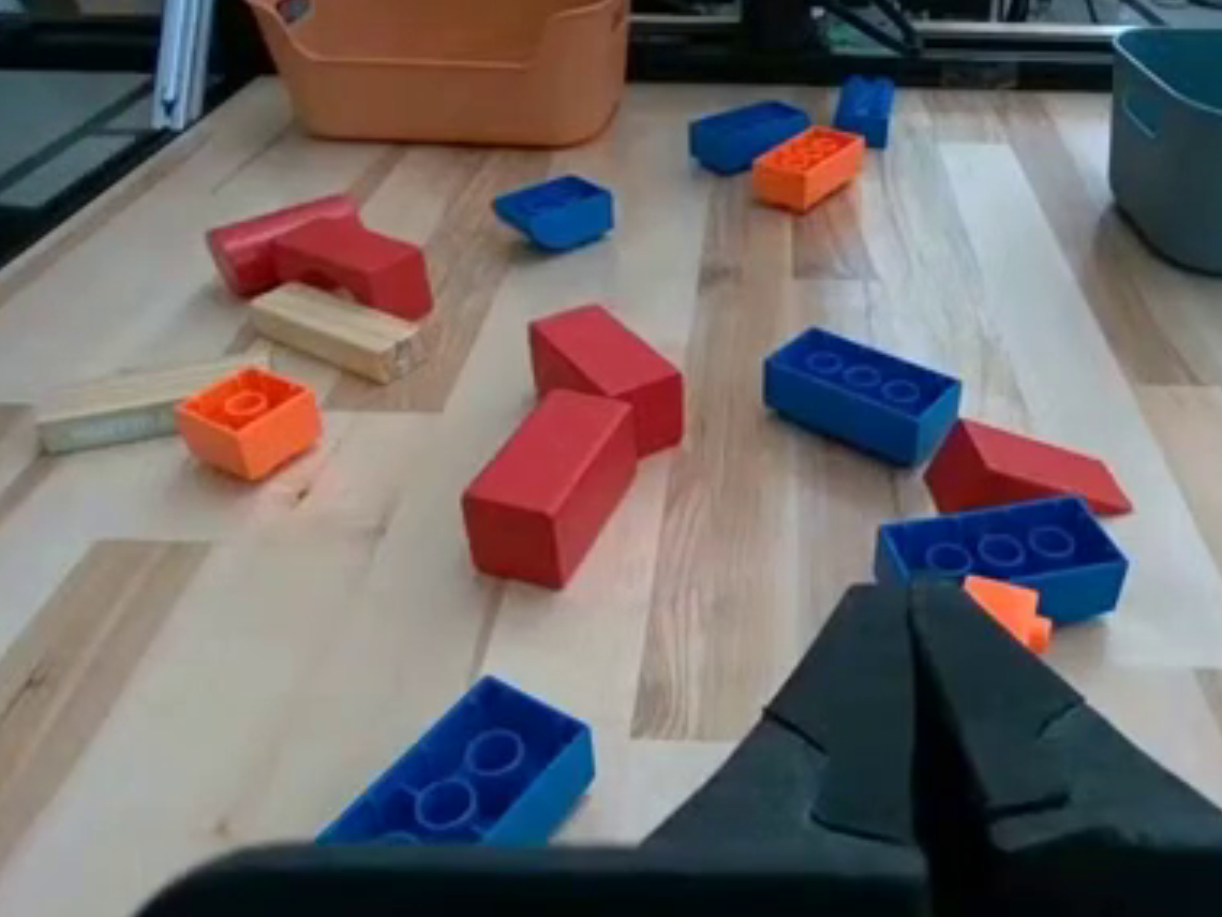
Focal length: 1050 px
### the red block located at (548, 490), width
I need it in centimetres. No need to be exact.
I'd say 4cm.

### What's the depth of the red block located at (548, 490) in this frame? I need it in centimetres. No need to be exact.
About 30cm from the camera.

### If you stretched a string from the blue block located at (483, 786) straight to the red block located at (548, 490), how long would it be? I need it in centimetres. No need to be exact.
Roughly 9cm.

